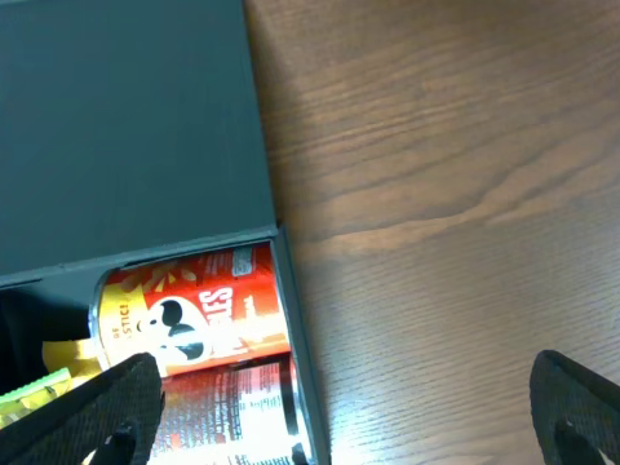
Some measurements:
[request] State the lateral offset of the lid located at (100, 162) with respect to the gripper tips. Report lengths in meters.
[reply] Just about 0.127 meters to the left.
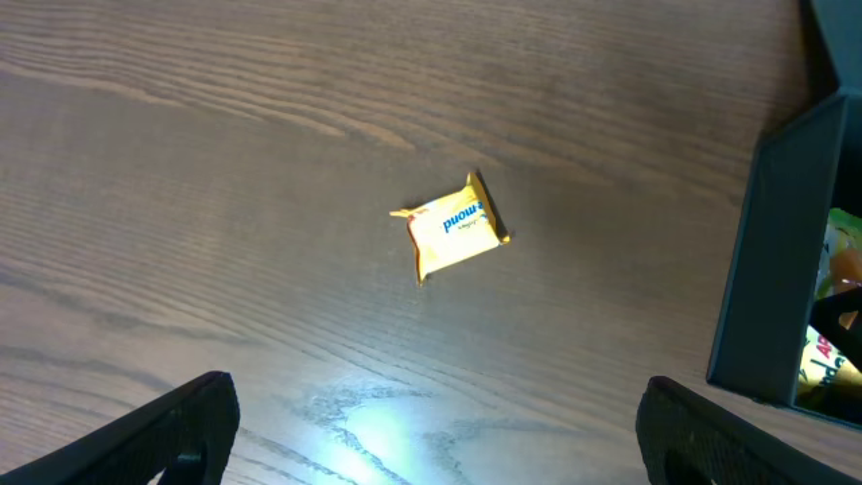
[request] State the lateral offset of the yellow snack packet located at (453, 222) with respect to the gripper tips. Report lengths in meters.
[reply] Just about 0.014 meters to the right.
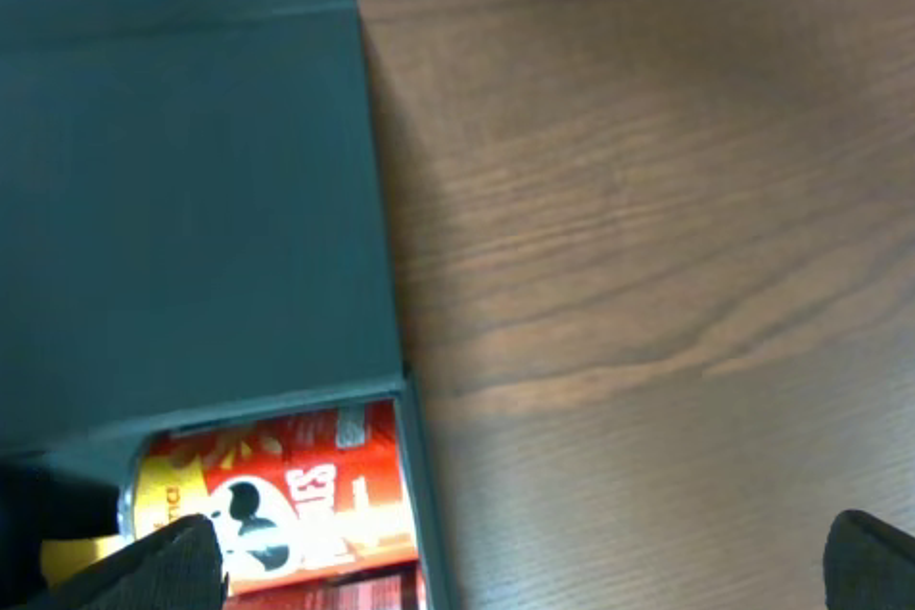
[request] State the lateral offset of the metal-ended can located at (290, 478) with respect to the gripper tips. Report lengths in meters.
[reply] Just about 0.080 meters to the left.
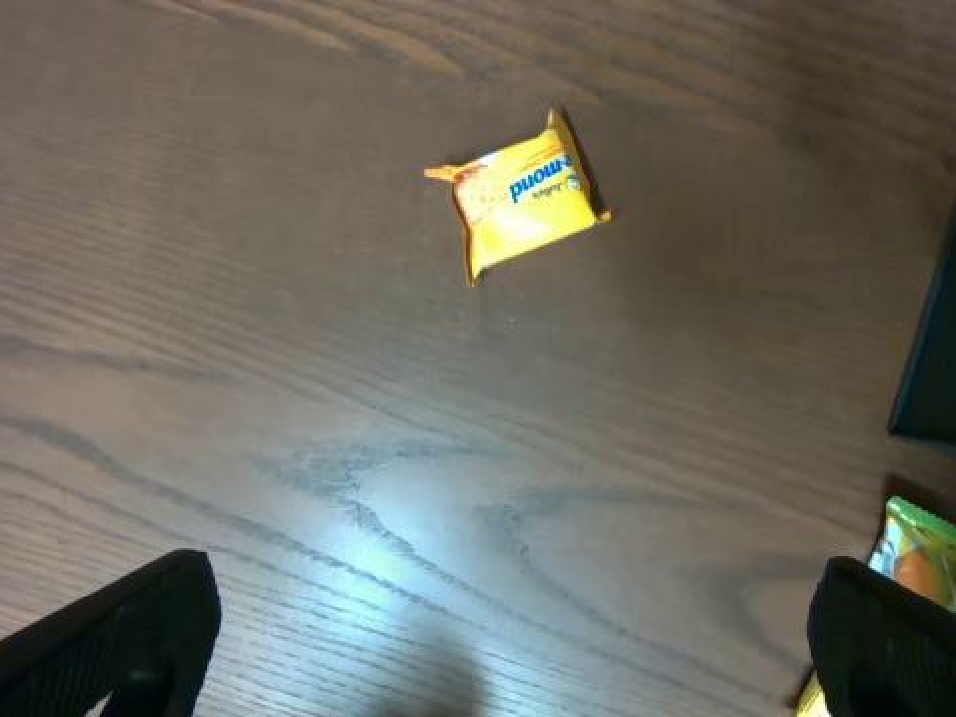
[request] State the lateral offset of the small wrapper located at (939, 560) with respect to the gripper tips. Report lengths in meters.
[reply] Just about 0.189 meters to the right.
